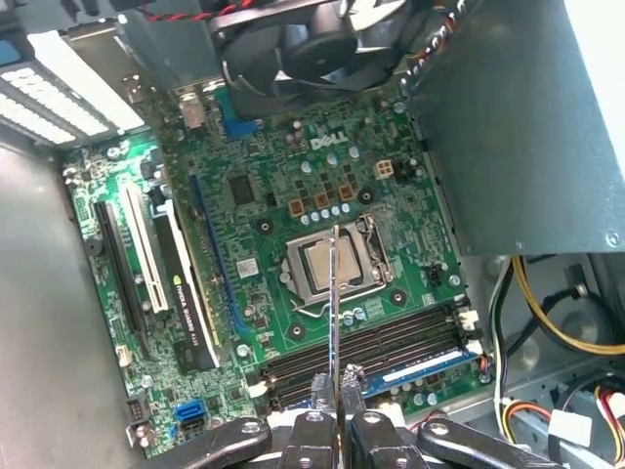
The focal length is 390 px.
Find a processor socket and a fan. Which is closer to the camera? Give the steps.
Processor socket: at (363, 273), depth: about 27.2 cm
Fan: at (291, 54), depth: about 17.2 cm
Compare the depths: 17.2 < 27.2
Answer: fan
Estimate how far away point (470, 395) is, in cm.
28.6
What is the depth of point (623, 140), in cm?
14.2
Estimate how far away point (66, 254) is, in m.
0.25
